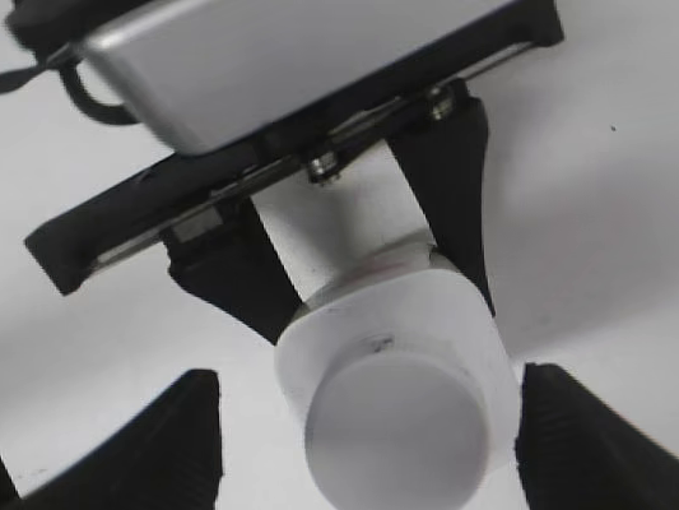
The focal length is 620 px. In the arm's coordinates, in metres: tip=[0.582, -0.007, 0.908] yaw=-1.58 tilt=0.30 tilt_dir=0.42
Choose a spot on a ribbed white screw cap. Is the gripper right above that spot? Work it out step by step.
Ribbed white screw cap: at (395, 440)
Where the gripper would land: (375, 402)
Error right in the image: about 0.004 m
Error up in the image: about -0.007 m
Image right, in the arm's axes = (cos(yaw), sin(yaw)) = (cos(-1.58), sin(-1.58)) = (-0.009, -1.000)
Image up, in the arm's axes = (-sin(yaw), cos(yaw)) = (1.000, -0.009)
Move = error right * image right + error up * image up = 0.004 * (-0.009, -1.000) + (-0.007) * (1.000, -0.009) = (-0.007, -0.004) m
Target = tip + move = (0.582, -0.007) + (-0.007, -0.004) = (0.575, -0.011) m
Length of the move = sqrt((-0.007)^2 + (-0.004)^2) = 0.008 m
Lined up (within 0.02 m)? 0.008 < 0.02, so yes
